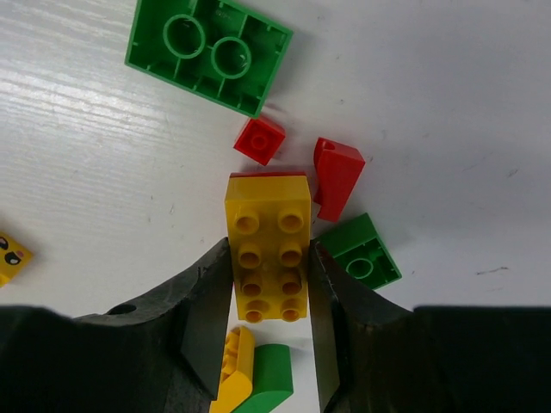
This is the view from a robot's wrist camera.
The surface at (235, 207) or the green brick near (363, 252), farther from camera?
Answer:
the green brick near (363, 252)
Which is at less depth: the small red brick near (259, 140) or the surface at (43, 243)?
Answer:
the small red brick near (259, 140)
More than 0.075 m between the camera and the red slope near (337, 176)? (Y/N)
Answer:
Y
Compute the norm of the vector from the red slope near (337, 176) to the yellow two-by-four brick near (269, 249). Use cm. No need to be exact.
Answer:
4 cm
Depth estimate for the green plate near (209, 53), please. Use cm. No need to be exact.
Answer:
12 cm
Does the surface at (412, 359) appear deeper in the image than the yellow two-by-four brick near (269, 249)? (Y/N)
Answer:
N
